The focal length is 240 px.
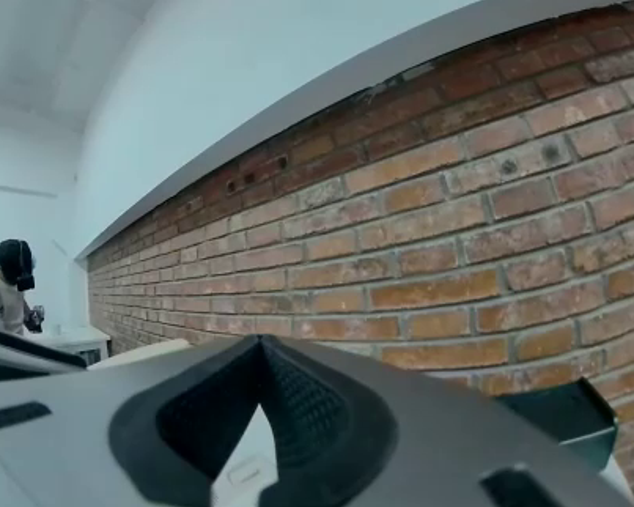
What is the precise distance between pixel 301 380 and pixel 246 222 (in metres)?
0.611

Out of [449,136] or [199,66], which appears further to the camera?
[199,66]

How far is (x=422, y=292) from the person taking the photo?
0.444 m

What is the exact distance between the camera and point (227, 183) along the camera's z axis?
68.9cm

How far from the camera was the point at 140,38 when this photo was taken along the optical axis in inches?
37.35

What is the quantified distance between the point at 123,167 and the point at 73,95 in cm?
213.0

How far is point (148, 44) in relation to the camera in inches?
32.93

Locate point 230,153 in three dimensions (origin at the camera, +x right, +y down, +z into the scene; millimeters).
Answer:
(-228, -271, 577)

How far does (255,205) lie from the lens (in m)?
0.630

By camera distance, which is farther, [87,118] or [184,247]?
[87,118]

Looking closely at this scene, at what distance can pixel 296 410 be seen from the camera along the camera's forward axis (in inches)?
3.42

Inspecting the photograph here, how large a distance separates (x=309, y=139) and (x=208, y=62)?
421 mm

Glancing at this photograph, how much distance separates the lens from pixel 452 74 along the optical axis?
15.35 inches

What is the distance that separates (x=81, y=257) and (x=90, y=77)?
188.6 cm

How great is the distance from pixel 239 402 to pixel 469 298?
0.433m

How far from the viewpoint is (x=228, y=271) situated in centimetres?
68.1

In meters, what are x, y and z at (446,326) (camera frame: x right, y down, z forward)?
(0.235, 0.134, 0.424)

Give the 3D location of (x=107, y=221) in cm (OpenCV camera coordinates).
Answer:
(-109.1, -14.2, 94.0)

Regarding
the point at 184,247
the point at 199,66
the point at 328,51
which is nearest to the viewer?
the point at 328,51

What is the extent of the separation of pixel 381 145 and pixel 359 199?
12.1 cm

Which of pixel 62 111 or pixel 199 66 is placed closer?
pixel 199 66

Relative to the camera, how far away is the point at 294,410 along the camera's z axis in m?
0.088

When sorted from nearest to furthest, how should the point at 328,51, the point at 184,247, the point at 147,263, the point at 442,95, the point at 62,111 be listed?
the point at 328,51, the point at 442,95, the point at 184,247, the point at 147,263, the point at 62,111
